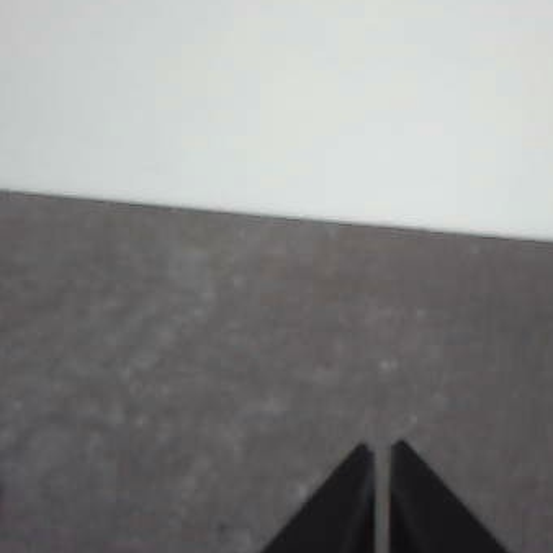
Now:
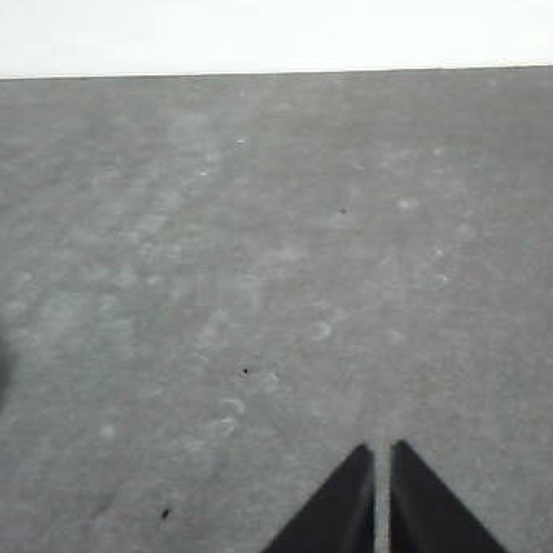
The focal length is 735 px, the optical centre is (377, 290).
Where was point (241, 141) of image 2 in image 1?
[236, 283]
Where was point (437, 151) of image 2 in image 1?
[419, 314]
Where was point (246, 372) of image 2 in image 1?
[221, 529]
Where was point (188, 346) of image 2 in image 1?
[169, 495]
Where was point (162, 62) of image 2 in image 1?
[169, 195]
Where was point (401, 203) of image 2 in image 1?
[382, 364]
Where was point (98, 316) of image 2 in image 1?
[84, 454]
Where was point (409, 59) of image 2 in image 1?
[400, 219]
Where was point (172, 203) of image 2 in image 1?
[165, 341]
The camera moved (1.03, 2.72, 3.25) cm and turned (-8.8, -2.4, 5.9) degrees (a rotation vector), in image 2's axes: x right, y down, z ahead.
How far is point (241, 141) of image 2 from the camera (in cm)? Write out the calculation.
Match in image 1: (236, 283)
Lens distortion: small
Corrected for the turn = (236, 283) rotated by (8.8, 2.4, -5.9) degrees = (260, 183)
Disparity in y = 183 - 141 = 42 px
Pixels from centre = 183 - 290 = -107 px
Depth = (focal length * move down - pixels from centre * move ahead) / disparity = (735 * 2.72 - (-107) * 3.25) / 42 = (1999.2 - (-347.75)) / 42 = 2346.95 / 42 = 55.9 cm
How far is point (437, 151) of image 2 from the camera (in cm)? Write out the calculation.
Match in image 1: (419, 314)
Lens distortion: small
Corrected for the turn = (419, 314) rotated by (8.8, 2.4, -5.9) degrees = (447, 195)
Disparity in y = 195 - 151 = 44 px
Pixels from centre = 195 - 290 = -95 px
Depth = (focal length * move down - pixels from centre * move ahead) / disparity = (735 * 2.72 - (-95) * 3.25) / 44 = (1999.2 - (-308.75)) / 44 = 2307.95 / 44 = 52.5 cm
